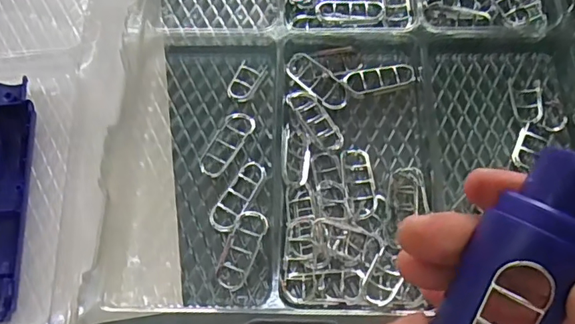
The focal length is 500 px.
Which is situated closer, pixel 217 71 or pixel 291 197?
pixel 291 197

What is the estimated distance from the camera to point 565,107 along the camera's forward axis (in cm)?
35.7

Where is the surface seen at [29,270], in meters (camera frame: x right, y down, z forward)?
(-0.172, 0.072, 0.335)

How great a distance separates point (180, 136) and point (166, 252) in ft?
0.279

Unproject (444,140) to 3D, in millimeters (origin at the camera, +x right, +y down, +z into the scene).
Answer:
(112, -16, 359)

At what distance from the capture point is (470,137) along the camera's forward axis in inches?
14.16

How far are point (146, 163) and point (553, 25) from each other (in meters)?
0.322

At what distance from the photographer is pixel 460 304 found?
0.592 feet

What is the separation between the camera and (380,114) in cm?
36.9

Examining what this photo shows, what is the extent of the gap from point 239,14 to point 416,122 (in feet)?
0.551

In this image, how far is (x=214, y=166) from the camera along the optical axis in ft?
1.176

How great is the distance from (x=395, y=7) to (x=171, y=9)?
182mm

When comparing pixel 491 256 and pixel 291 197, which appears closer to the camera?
pixel 491 256

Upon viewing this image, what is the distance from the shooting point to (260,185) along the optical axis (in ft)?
1.134

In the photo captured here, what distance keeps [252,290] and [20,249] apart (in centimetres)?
15.7

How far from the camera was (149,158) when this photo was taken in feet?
1.182

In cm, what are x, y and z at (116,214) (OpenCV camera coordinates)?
(-11.7, 3.6, 34.4)

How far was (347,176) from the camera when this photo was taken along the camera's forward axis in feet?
1.150

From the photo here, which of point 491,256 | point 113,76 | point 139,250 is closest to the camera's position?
point 491,256

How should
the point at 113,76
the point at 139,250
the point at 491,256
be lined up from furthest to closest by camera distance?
1. the point at 113,76
2. the point at 139,250
3. the point at 491,256

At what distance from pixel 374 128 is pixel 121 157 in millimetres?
184

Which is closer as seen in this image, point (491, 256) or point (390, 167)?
point (491, 256)

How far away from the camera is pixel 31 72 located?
392 mm
